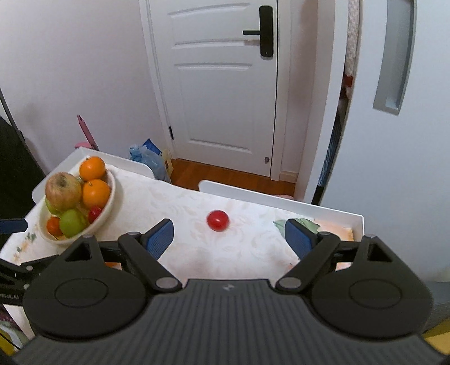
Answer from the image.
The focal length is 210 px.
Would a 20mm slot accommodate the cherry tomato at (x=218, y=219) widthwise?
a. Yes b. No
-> b. No
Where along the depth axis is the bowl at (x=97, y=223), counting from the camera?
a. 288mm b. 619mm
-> a. 288mm
